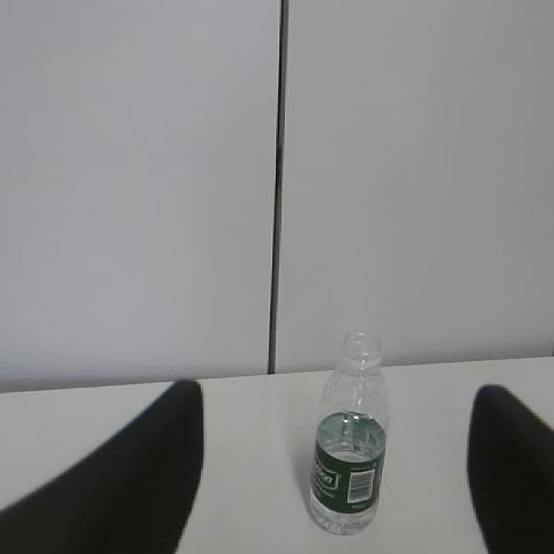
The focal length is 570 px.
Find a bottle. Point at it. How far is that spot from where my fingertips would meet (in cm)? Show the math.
Where the fingertips would meet: pixel (343, 406), depth ≈ 12.0 cm
Bottle: pixel (353, 406), depth ≈ 43.7 cm
Ahead = object depth − fingertip depth = 43.7 − 12.0 = 31.7 cm
Right of the fingertips ≈ 1.4 cm
Down from the fingertips ≈ 8.3 cm
Distance = √(ahead² + right² + down²) = √(31.7² + 1.4² + 8.3²) = 32.8 cm
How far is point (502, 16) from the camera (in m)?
0.597
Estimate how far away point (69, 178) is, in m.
0.560
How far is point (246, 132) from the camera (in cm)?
57.8
